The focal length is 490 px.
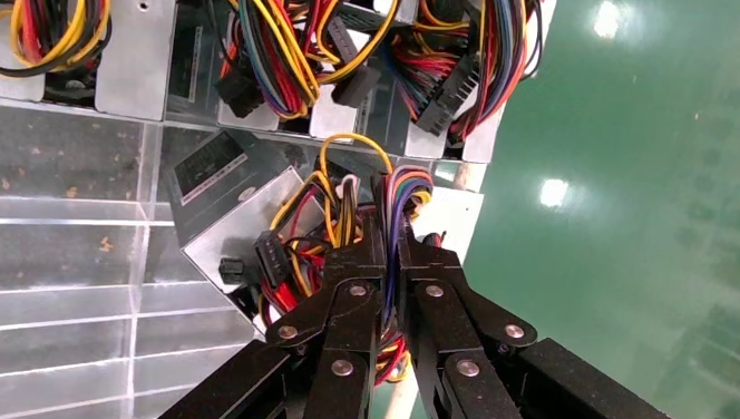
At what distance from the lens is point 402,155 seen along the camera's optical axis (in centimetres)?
31.5

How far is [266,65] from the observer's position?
187 millimetres

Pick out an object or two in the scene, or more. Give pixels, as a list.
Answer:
- clear tray (23, 275)

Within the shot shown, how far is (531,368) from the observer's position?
0.095 metres

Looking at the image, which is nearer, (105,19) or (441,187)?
(105,19)

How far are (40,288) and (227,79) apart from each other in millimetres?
254

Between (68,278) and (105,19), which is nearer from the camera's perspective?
(105,19)

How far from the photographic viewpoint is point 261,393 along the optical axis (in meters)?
0.090

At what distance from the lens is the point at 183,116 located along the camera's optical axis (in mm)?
317

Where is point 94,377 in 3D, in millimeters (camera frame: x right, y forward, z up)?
(-236, 401, -143)

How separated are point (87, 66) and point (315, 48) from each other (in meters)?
0.096

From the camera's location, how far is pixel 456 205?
364 mm

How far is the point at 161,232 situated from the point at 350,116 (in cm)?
20.7

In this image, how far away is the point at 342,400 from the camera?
0.272 ft

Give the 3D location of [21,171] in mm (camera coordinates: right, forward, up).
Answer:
(-239, 324, 26)

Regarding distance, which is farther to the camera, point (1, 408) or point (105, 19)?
point (1, 408)

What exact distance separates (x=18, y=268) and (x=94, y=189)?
78 mm

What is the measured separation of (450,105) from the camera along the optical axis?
0.298 m
